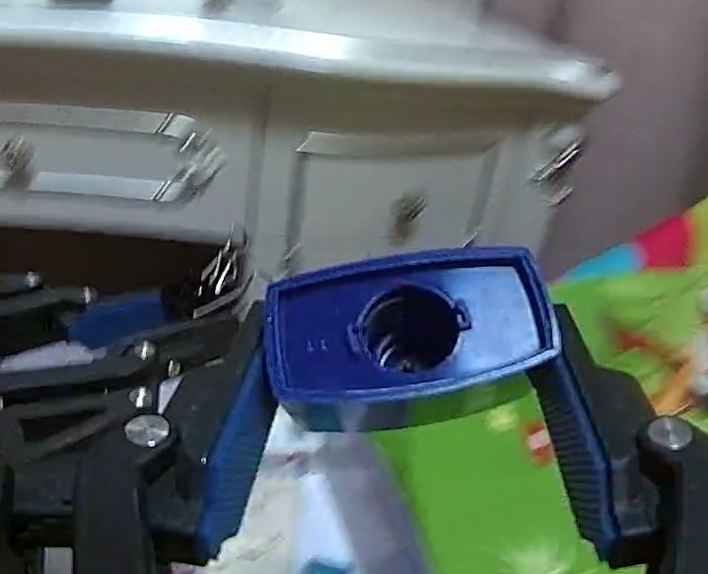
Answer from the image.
Query: Is the spot at (162, 347) out past 490 millimeters from the camera? Answer in JSON.
Result: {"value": false}
Query: please estimate depth for the spot at (508, 112)
[mm] Answer in JSON.
Result: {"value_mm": 570}
Query: Give the depth of the spot at (667, 272) relative to the camera. [mm] Answer in JSON.
Result: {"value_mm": 448}
Query: how far is the spot at (340, 452) from the spot at (508, 112) in real life
[mm] Answer in JSON.
Result: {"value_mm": 365}
Query: Depth comparison between the spot at (668, 86) and the spot at (223, 453): which is farther? Answer in JSON.
Result: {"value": "spot at (668, 86)"}
Query: How far does the spot at (102, 79) lie from the point of view of this shot, in mm? Answer in JSON.
Result: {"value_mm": 458}
